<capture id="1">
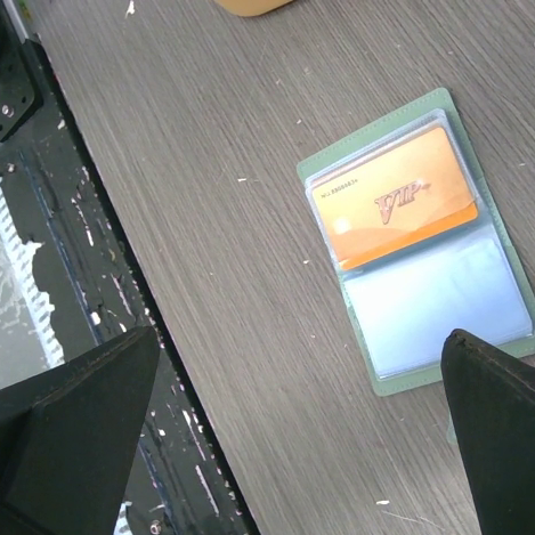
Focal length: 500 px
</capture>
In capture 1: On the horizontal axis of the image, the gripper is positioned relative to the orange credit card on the left.
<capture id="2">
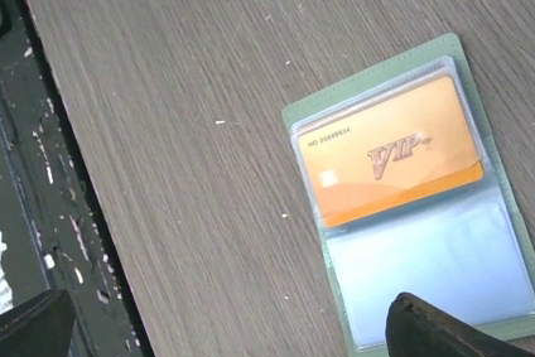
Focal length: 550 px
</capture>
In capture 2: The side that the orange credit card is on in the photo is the right.
